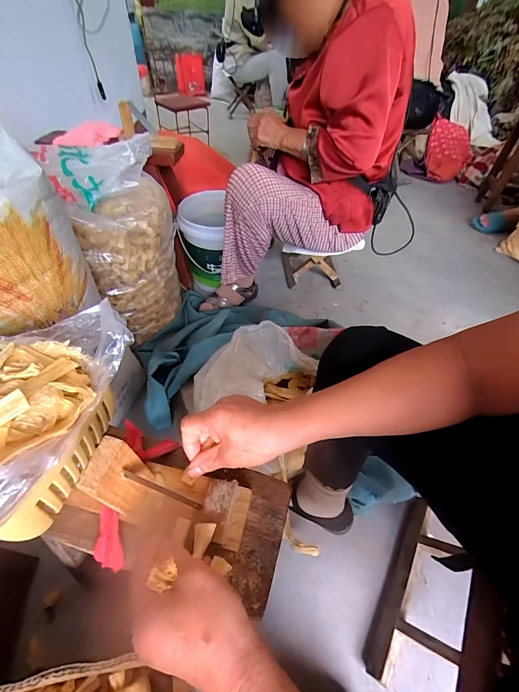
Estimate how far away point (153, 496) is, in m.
0.255
